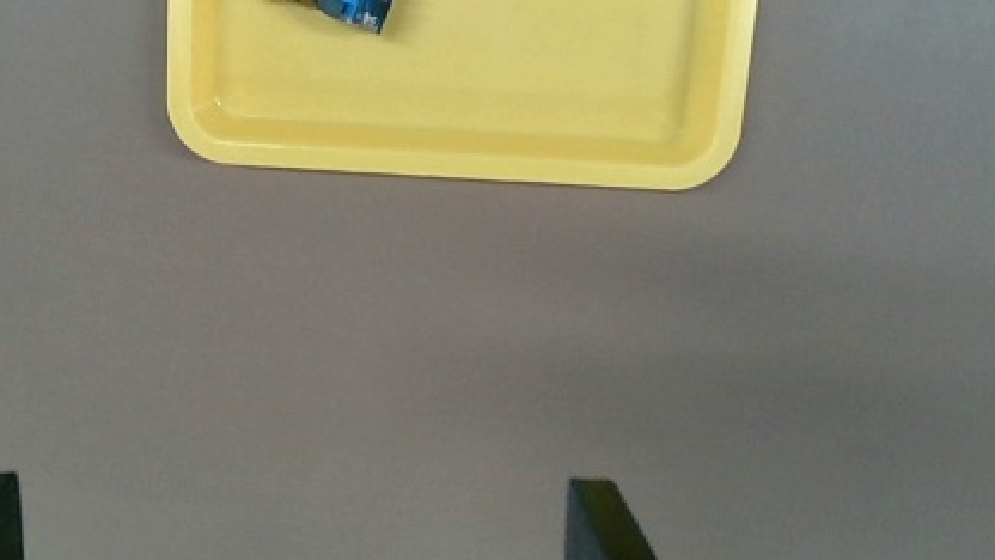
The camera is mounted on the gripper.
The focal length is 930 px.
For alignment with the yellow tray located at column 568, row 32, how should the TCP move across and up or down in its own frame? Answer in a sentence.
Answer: Adjust 0.135 meters right and 0.091 meters up.
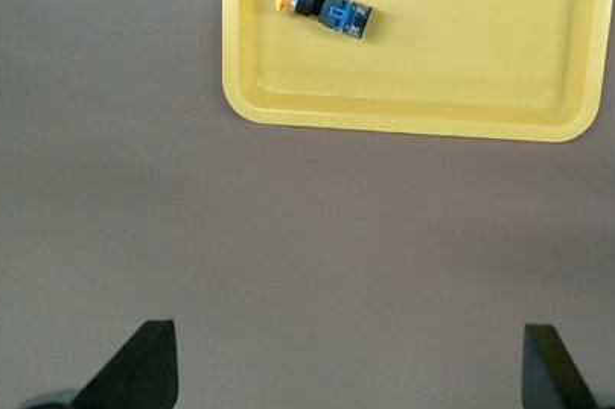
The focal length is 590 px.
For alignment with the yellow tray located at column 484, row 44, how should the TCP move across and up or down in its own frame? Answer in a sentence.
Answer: Adjust 0.095 meters right and 0.087 meters up.
